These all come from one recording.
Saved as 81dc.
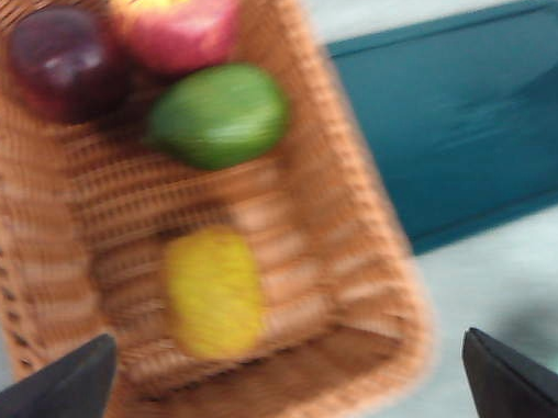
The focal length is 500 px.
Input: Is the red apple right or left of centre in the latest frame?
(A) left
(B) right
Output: A
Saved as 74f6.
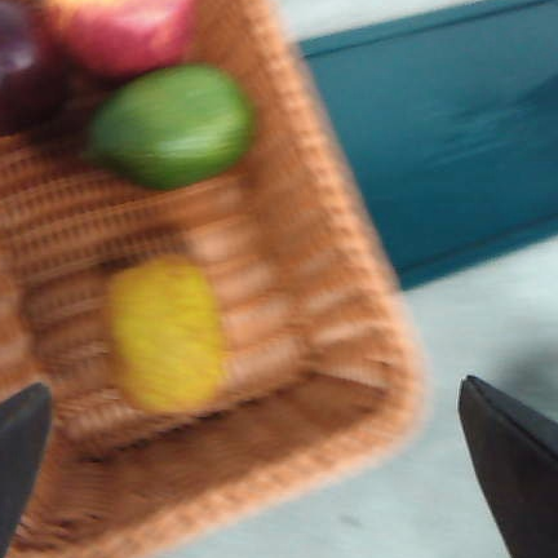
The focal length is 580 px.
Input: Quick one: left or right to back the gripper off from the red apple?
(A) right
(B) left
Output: A
